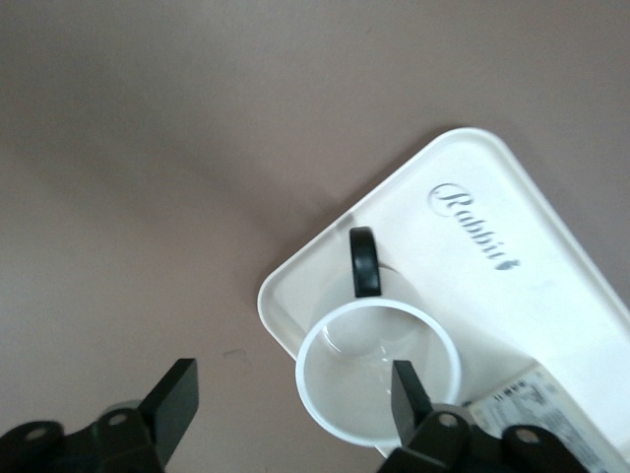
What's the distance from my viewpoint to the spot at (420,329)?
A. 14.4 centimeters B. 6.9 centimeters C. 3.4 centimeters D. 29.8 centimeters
D
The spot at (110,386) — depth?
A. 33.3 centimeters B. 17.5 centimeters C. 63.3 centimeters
A
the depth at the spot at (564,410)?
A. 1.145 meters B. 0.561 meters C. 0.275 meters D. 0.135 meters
C
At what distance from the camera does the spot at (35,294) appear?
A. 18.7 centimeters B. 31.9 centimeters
B
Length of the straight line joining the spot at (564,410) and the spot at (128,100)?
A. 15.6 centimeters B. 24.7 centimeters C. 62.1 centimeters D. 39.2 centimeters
D
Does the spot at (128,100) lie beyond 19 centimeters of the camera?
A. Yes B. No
A
